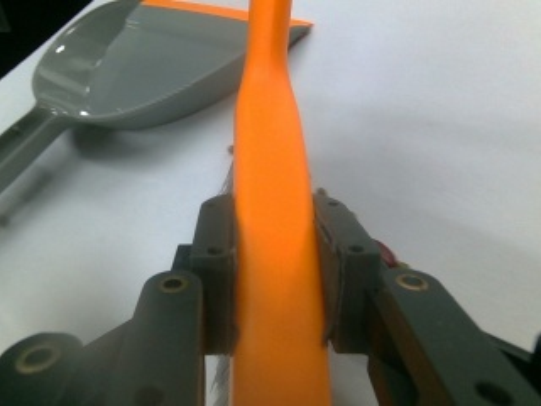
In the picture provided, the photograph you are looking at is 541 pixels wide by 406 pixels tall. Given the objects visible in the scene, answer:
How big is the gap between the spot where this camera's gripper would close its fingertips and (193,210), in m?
0.084

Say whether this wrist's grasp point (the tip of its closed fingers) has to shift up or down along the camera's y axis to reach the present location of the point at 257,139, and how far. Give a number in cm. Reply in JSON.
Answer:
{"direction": "up", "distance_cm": 2.3}

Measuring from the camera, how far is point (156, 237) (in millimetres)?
184

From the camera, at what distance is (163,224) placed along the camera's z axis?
0.188m

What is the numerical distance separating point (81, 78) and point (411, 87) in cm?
23.1

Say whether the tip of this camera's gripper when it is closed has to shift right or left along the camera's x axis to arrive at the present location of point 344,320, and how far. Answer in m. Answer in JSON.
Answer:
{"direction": "right", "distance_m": 0.017}

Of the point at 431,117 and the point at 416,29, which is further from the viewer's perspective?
the point at 416,29

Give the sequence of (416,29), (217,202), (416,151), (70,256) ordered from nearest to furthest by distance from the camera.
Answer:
(217,202)
(416,151)
(70,256)
(416,29)

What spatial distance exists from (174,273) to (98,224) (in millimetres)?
150

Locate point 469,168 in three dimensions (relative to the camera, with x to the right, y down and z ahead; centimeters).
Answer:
(8.2, -1.5, 16.1)

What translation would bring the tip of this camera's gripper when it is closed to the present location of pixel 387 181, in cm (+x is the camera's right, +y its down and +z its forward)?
(5.3, -1.6, 5.5)

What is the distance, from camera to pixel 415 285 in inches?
2.86

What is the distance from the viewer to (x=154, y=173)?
8.26 inches

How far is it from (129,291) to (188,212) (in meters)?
0.049

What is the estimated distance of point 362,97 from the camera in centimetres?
19.9

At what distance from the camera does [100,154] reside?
0.760ft

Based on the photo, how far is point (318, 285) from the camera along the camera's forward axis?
0.086 m

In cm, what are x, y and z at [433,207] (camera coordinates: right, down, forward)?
(6.6, 0.2, 15.6)

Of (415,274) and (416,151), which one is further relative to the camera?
(416,151)

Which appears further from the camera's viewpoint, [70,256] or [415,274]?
[70,256]

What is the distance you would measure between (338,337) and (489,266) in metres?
0.087

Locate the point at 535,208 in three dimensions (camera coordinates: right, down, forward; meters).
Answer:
(0.098, 0.002, 0.146)

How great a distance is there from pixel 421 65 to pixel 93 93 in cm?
22.0

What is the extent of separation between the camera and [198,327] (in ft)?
0.188

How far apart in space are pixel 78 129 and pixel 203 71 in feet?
0.329

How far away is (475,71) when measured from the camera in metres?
0.188

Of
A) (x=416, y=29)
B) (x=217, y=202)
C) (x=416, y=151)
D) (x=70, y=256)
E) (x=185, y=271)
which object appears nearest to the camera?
(x=185, y=271)
